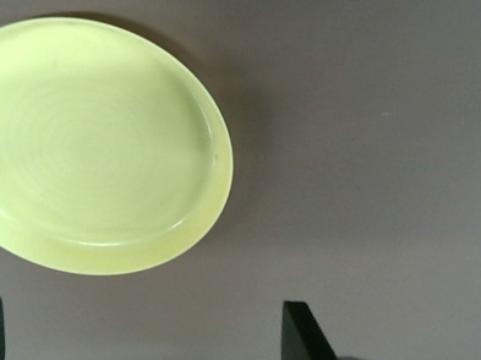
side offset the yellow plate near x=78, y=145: left: 5 centimeters
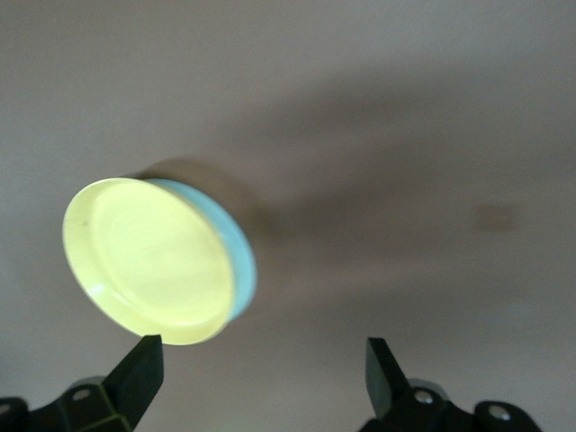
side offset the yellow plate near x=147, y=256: left: 13 centimeters
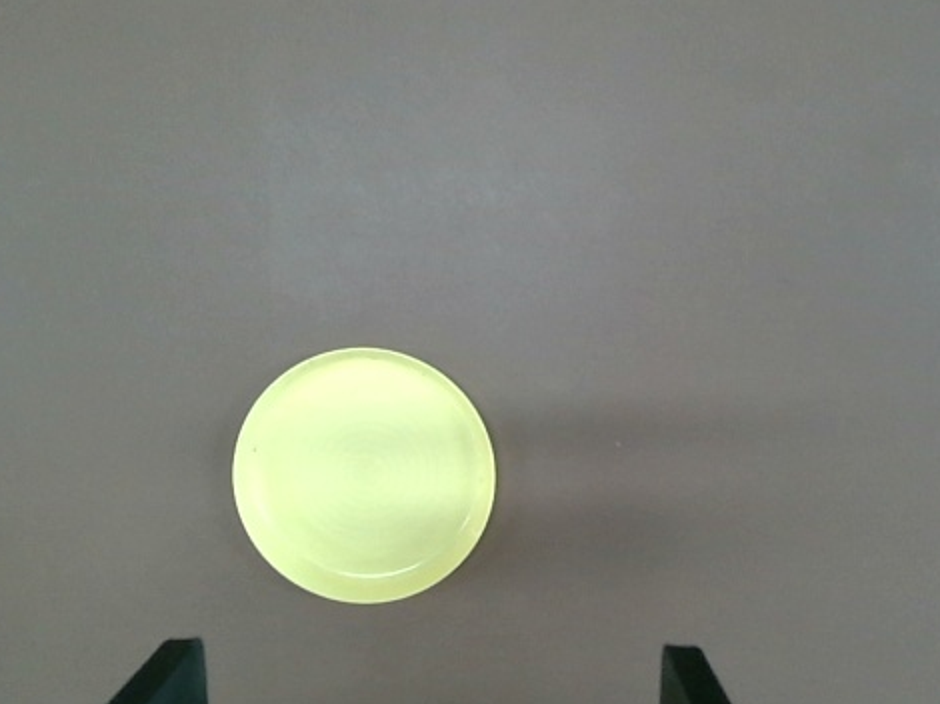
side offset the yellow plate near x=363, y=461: left: 8 centimeters
